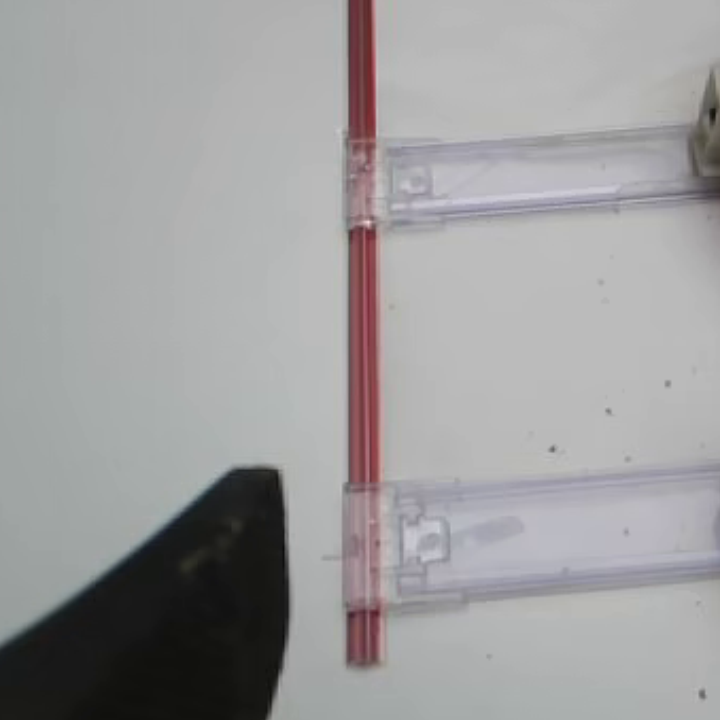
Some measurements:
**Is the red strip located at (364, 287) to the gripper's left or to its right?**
Hmm, left.

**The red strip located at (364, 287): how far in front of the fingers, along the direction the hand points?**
I'd say 0.247 metres.

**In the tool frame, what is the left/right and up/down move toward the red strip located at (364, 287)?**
It's 0.049 metres to the left and 0.063 metres down.

